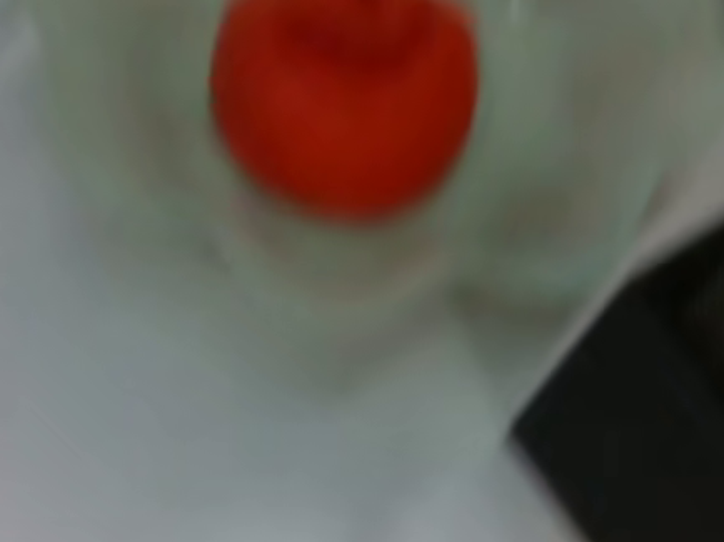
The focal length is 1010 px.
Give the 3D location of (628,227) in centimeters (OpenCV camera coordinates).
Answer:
(8.0, -1.3, 30.7)

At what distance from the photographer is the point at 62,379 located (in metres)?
0.313

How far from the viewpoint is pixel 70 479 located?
0.301 m

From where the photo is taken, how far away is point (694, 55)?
1.069ft

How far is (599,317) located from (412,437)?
3.83 inches

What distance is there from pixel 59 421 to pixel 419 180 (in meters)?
0.134

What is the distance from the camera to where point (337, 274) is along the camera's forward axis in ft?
1.096

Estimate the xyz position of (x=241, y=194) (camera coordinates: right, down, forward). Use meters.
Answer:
(-0.041, -0.026, 0.339)

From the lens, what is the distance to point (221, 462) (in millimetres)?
308

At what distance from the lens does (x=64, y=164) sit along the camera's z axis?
1.108 ft

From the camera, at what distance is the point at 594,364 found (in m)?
0.248

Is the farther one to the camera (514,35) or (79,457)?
(514,35)

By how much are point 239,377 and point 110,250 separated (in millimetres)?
60

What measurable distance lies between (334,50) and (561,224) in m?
0.091

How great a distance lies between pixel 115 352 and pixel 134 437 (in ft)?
0.092

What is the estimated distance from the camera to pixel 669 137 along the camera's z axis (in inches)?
12.63

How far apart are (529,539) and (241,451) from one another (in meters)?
0.091

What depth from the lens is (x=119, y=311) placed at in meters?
0.323

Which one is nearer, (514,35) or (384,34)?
(384,34)

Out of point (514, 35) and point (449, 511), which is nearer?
point (449, 511)

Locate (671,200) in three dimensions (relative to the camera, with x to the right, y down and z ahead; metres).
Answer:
(0.111, -0.025, 0.364)
